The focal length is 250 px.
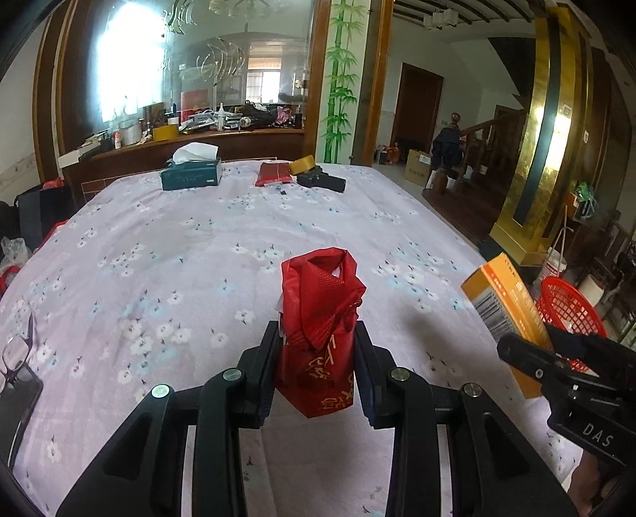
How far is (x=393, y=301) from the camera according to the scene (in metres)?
0.274

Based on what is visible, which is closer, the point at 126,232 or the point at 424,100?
the point at 126,232

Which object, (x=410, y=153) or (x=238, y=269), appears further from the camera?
(x=410, y=153)

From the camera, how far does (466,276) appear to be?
32.1cm

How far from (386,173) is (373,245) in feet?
11.952

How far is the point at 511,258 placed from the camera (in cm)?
154.9

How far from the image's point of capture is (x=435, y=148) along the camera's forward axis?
8.164 ft

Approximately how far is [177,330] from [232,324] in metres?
0.060

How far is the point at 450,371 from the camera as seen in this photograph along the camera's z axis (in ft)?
0.647

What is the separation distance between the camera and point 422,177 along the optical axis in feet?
10.395

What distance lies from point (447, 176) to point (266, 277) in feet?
10.609

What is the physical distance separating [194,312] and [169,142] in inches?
31.33

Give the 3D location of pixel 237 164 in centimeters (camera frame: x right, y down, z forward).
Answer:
(-22.9, -29.1, 64.3)

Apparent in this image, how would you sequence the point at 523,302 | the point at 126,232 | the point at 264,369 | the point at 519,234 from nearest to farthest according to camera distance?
1. the point at 264,369
2. the point at 523,302
3. the point at 126,232
4. the point at 519,234

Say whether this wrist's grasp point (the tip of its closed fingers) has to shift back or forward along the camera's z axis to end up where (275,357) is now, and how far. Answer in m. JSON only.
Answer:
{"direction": "back", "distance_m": 0.035}

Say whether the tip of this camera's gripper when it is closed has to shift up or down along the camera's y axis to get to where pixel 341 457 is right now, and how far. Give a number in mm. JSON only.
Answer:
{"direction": "down", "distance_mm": 105}

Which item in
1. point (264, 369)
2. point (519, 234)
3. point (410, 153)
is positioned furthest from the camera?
point (410, 153)

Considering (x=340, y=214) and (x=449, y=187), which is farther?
(x=449, y=187)

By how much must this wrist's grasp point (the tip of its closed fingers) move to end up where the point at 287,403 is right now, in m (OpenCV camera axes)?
(-0.023, 0.076, 0.040)

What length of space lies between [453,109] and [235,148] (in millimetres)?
5144

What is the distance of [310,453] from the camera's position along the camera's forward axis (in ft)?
0.453

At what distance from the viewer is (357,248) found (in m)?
0.357

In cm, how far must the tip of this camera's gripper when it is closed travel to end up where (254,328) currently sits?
11.9

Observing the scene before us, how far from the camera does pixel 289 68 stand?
79.5 cm

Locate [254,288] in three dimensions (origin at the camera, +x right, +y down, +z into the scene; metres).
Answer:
(-0.071, 0.028, 0.273)

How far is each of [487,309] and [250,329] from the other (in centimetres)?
20.4

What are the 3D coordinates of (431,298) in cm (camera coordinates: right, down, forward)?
(14.4, 4.2, 28.1)
